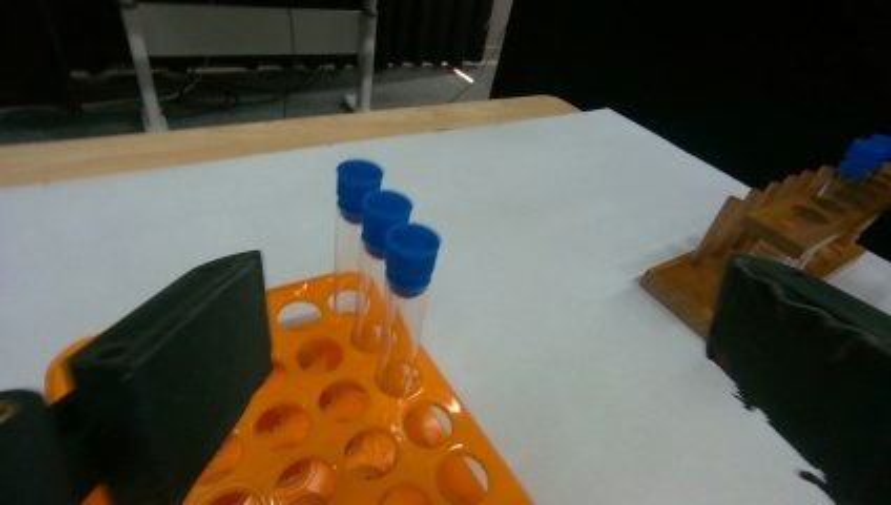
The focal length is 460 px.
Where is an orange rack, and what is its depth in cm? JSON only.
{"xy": [333, 442], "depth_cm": 15.4}
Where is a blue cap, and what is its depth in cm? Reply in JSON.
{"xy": [360, 173], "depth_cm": 16.1}
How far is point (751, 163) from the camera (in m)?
0.915
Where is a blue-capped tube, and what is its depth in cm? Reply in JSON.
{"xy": [412, 240], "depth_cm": 14.1}
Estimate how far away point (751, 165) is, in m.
0.915
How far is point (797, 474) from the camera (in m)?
0.233
